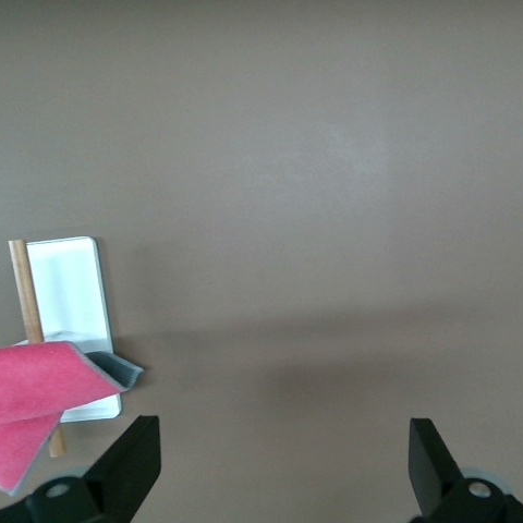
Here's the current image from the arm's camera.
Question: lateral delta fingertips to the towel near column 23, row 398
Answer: 290 mm left.

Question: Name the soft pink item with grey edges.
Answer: A cloth or towel.

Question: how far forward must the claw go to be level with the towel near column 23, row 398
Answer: 259 mm.

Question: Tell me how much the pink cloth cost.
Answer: Can't tell from the photo.

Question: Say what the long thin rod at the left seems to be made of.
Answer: Wood.

